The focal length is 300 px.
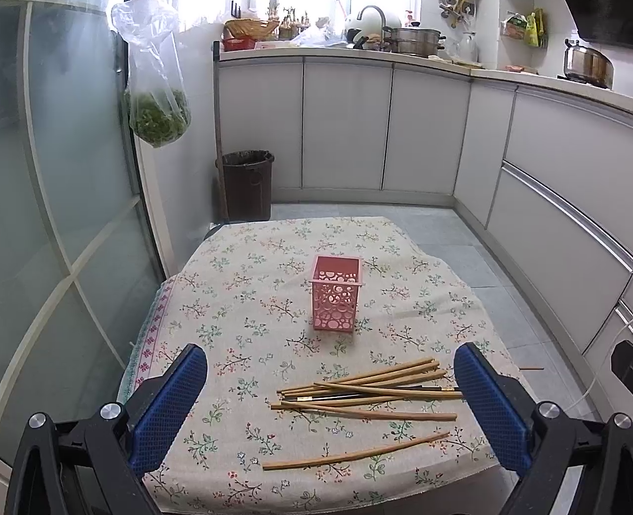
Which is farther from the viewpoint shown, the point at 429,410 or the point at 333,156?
the point at 333,156

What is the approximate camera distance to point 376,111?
133.4cm

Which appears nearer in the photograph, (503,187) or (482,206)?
(503,187)

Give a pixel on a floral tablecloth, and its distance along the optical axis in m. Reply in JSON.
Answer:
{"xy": [244, 295], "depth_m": 0.586}

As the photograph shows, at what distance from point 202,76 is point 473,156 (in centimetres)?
131.1

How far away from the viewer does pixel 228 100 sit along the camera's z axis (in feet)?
4.245

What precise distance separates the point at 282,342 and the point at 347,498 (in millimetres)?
273

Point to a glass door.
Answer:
(36,235)

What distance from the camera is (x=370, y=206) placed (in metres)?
1.617

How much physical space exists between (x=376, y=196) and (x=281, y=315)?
1.205 metres

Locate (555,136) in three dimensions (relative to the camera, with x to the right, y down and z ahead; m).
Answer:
(0.780, -0.408, 0.711)

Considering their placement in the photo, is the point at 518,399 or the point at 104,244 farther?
the point at 104,244

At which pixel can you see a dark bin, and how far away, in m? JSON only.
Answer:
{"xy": [248, 183], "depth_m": 1.261}

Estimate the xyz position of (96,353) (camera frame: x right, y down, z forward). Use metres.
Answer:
(-0.343, 0.145, 0.361)

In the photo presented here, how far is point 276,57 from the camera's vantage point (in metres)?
1.181

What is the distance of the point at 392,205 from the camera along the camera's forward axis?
5.352ft

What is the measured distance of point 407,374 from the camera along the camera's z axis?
1.409ft

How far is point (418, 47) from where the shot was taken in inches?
50.18

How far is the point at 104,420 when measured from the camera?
6.1cm

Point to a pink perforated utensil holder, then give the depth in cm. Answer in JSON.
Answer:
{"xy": [336, 294], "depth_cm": 47.0}

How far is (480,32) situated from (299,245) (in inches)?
75.73
